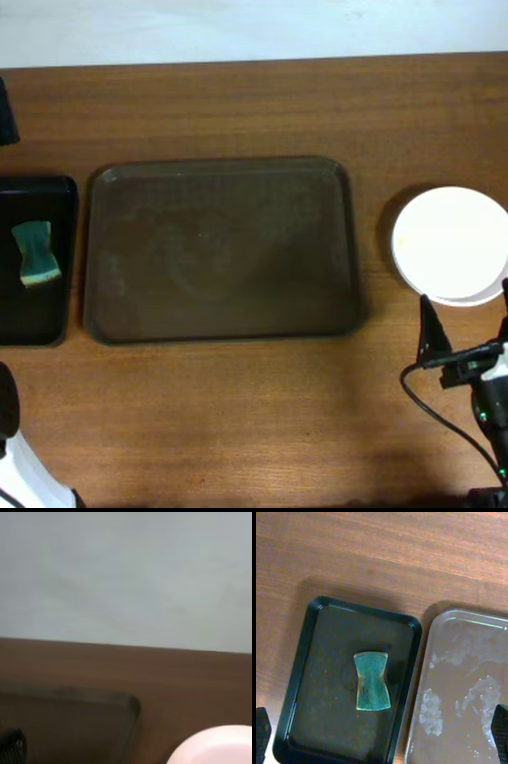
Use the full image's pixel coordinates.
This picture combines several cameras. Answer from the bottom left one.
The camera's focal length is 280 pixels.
Q: farther from camera: the top plate at column 239, row 761 than the spot at pixel column 211, row 725?
Options: No | Yes
A: No
Q: For the log: distance between the top plate at column 239, row 761 and the spot at pixel column 168, row 687?
Options: 7.9 in | 15.2 in
A: 7.9 in
Q: Can you tell if the spot at pixel column 13, row 741 is more than 8.7 in away from the camera?
Options: No | Yes
A: No
Q: What distance separates the spot at pixel column 73, row 613 from the camera?
Options: 48.7 in | 27.0 in | 157.8 in | 87.6 in
A: 27.0 in
Q: Is the spot at pixel column 242, row 754 nearer to the camera than the spot at pixel column 168, row 687, or the other way round?
Options: the spot at pixel column 242, row 754 | the spot at pixel column 168, row 687
A: the spot at pixel column 242, row 754
Q: Guess how far the spot at pixel column 78, row 569 is from the lens.
Options: 40.7 in | 65.9 in | 25.1 in | 15.5 in
A: 25.1 in
